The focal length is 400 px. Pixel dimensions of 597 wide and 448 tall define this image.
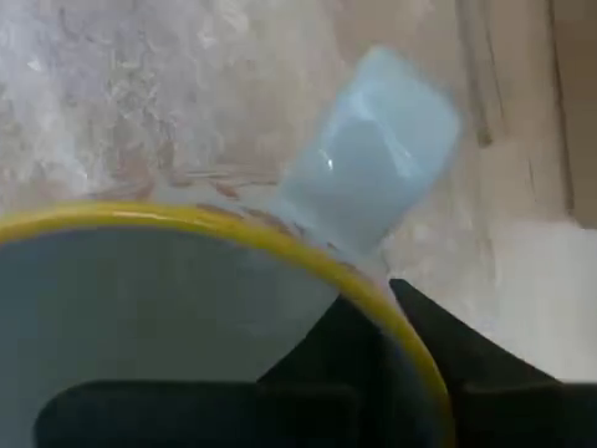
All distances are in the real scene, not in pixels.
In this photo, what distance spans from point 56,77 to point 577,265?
283mm

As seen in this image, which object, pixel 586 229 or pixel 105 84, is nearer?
pixel 105 84

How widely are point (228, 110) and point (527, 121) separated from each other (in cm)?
16.1

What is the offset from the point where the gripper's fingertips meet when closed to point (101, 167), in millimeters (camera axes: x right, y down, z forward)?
(-91, -39, 44)

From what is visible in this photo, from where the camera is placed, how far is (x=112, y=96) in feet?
0.49

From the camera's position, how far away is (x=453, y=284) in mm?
207

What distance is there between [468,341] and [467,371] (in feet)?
0.04

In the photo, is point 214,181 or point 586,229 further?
point 586,229

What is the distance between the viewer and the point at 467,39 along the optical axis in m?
0.19

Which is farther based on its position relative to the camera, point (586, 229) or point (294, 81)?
point (586, 229)

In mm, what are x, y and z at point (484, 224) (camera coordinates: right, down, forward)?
(100, 0, 209)

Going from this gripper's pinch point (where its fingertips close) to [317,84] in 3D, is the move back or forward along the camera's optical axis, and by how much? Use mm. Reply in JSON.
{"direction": "forward", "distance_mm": 65}

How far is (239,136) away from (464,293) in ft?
0.46

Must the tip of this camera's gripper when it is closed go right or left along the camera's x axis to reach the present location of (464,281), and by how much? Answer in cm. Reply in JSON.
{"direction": "right", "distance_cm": 6.8}

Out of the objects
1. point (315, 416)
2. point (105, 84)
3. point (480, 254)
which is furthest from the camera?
point (480, 254)

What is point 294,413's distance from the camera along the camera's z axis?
0.04 meters

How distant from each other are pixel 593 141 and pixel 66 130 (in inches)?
9.37

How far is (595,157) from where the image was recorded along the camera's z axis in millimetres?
196

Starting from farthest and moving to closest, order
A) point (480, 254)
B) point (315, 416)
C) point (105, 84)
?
point (480, 254) → point (105, 84) → point (315, 416)

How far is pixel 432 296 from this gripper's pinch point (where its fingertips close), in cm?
10.9

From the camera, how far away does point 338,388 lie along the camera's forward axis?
1.36 inches

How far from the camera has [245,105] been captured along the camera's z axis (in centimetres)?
16.4

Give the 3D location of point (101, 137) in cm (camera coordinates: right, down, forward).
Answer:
(-7.0, -3.1, 15.1)

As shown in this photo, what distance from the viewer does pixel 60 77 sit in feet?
0.48

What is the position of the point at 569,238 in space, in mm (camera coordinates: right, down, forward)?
(165, 9, 230)

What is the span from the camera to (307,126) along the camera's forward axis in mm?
173
